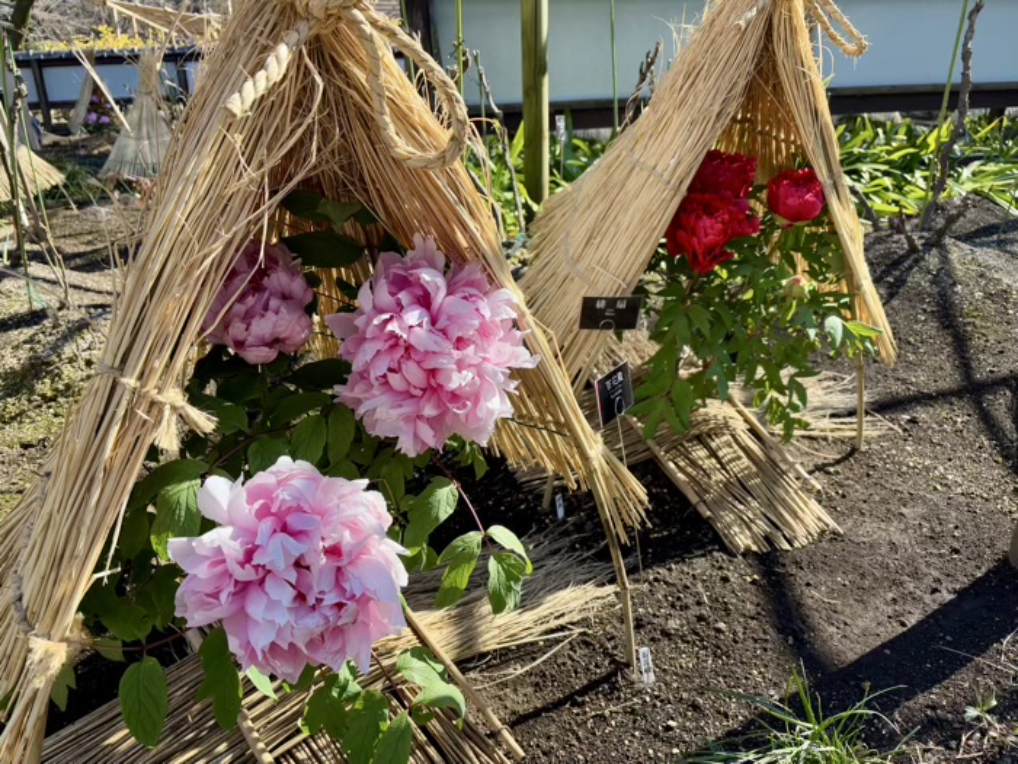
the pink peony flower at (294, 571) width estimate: 18.7 cm
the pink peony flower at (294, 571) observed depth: 101.8 cm
